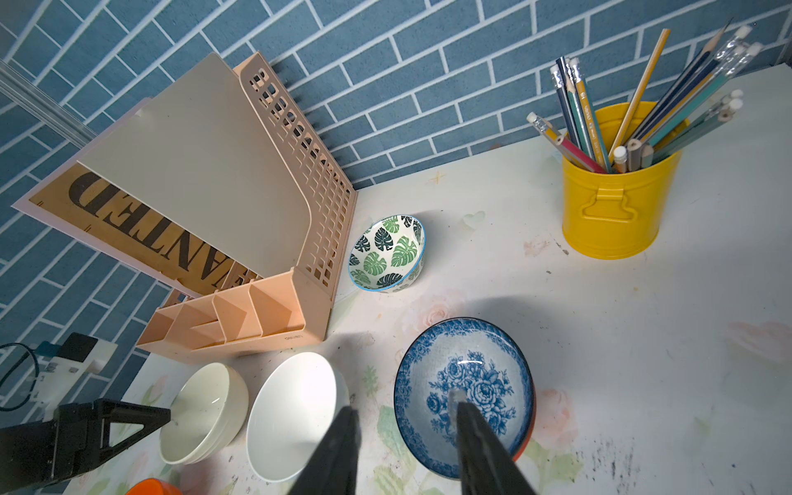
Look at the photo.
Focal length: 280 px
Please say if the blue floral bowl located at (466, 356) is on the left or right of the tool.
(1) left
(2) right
(2)
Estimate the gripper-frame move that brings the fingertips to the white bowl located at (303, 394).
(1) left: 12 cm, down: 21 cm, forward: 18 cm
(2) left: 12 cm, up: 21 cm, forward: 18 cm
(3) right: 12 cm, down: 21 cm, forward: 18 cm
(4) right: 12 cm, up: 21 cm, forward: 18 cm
(1)
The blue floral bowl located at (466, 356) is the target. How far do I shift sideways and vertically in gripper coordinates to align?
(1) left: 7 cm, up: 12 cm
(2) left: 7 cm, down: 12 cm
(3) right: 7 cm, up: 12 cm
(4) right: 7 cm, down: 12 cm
(4)
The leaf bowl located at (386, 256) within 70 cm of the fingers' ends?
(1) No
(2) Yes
(2)
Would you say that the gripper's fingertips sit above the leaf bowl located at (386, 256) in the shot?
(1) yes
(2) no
(2)
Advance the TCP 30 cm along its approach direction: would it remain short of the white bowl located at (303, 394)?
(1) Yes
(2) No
(2)
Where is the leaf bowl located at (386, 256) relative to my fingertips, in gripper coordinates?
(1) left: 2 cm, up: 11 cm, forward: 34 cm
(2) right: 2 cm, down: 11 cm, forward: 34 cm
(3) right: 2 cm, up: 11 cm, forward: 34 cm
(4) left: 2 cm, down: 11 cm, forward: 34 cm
(4)
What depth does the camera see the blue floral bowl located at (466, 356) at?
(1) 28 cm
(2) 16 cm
(1)
